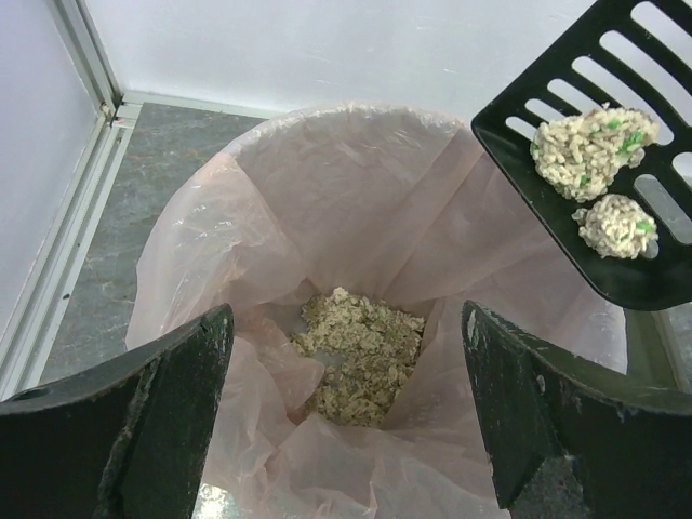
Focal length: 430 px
How far would the fingers have to move in a straight line to touch the black slotted scoop seen at <642, 283> (m)? Digits only. 0.132
